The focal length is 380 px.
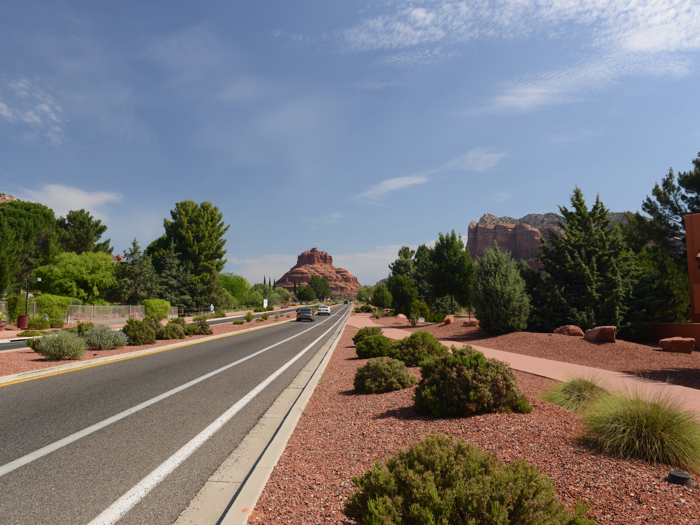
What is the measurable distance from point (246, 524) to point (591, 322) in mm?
17854

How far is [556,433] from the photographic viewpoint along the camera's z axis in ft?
13.9

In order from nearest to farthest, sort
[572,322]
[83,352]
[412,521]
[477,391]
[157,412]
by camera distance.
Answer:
[412,521] < [477,391] < [157,412] < [83,352] < [572,322]

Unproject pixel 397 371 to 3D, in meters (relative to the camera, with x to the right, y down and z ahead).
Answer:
(0.94, 2.17, 7.44)

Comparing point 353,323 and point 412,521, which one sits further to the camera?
point 353,323

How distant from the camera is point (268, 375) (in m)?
9.97

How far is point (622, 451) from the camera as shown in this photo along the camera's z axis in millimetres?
3602

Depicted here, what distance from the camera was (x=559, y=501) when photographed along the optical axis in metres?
2.70

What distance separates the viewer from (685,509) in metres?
2.69

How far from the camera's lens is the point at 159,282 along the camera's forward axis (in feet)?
167

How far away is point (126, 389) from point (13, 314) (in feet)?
105

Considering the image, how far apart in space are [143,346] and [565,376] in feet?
50.6

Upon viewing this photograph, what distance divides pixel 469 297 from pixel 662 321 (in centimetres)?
911

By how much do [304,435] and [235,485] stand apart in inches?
57.3

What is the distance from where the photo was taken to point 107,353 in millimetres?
13411

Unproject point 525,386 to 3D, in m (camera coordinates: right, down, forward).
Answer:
(3.50, 2.48, 7.40)

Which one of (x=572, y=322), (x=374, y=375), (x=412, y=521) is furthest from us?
(x=572, y=322)

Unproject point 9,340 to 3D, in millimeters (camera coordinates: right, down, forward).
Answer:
(-18109, 4173, 20394)

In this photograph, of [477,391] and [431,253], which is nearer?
[477,391]

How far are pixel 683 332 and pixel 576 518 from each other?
717 inches

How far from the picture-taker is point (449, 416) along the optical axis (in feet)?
17.2

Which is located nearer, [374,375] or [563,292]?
[374,375]

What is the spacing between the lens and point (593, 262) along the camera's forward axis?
16.9m
